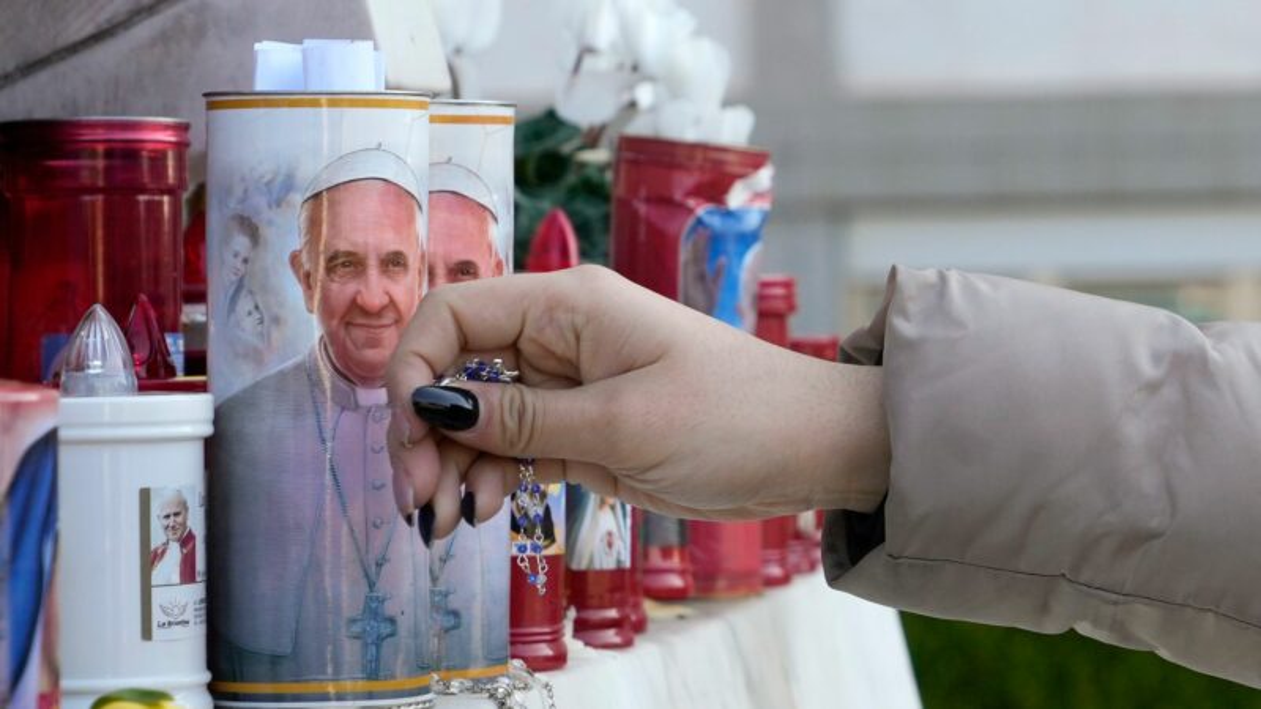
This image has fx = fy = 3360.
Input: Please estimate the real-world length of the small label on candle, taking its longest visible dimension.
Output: Looks like 0.043 m.
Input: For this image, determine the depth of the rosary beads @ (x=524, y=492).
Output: It's 1.105 m away.
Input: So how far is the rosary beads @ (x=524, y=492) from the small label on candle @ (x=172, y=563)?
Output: ~0.171 m
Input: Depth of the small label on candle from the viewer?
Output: It's roughly 0.965 m from the lens.
